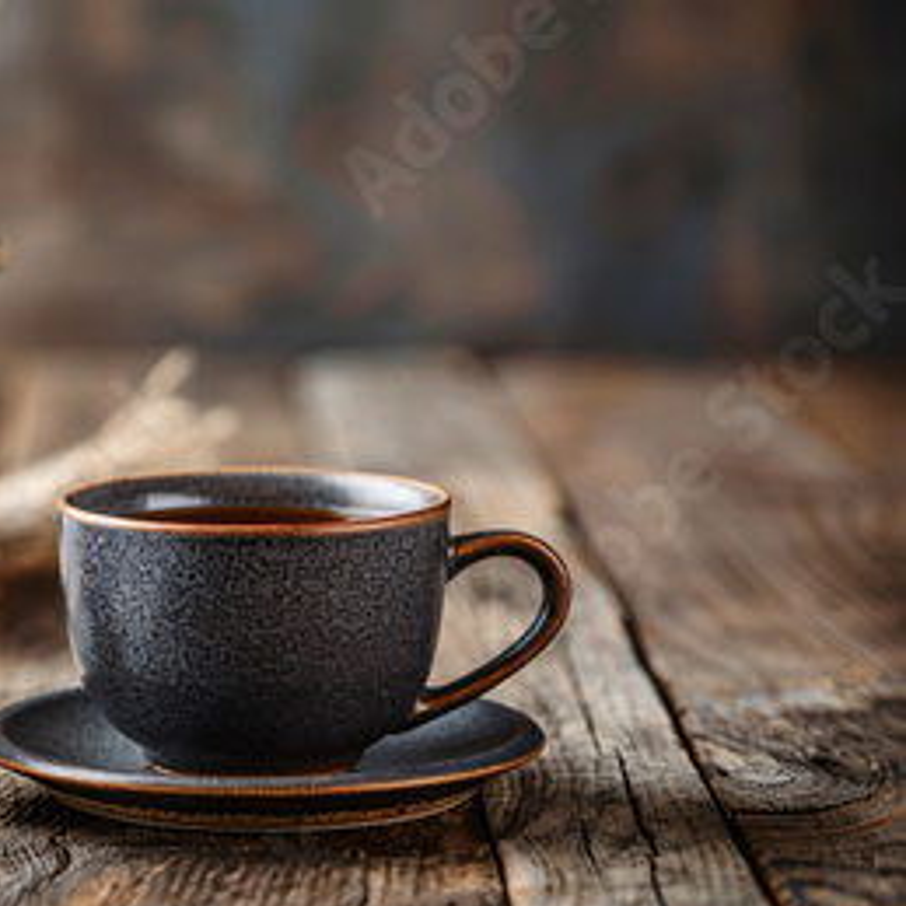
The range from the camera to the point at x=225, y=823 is 814mm.
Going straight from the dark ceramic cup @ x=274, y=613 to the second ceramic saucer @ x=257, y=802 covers 46mm.
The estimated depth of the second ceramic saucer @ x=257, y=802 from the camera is 807mm.
